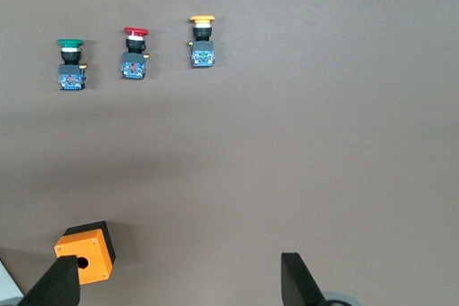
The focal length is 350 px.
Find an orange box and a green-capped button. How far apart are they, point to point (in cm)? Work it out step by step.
Orange box: at (86, 252), depth ≈ 56.2 cm
Green-capped button: at (69, 64), depth ≈ 53.6 cm
Gap in the image plane ≈ 30.1 cm
Depth gap = 56.2 - 53.6 = 2.6 cm
Total distance = √(gap in the image plane² + depth gap²) = √(30.1² + 2.6²) = 30.2 cm
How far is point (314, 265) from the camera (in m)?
0.660
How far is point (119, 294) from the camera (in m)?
0.655
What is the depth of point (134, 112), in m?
0.581
